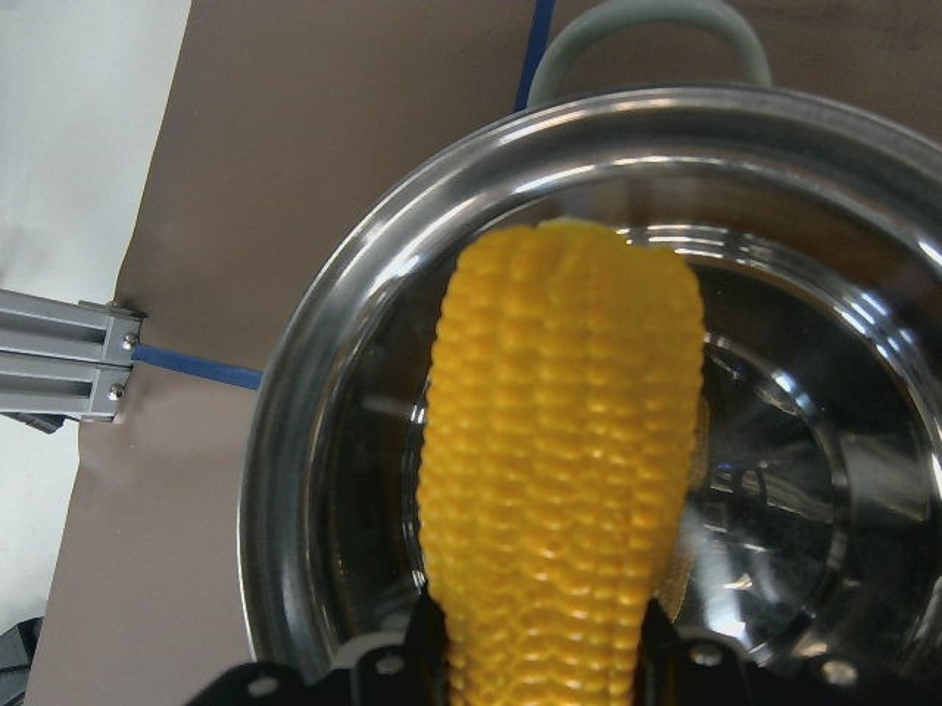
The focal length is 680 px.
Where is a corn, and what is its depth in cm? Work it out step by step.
Location: (561, 418)
Edge pixels: (423, 453), (687, 481)
Size in the image = sqrt((687 - 423)^2 + (481 - 453)^2) = 265 px
Actual size ≈ 5.0 cm
Distance = focal length * actual size / size in the image = 680 * 5.0 / 265 = 12.8 cm
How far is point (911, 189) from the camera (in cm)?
17.2
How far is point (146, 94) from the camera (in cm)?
44.0
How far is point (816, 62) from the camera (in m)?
0.301
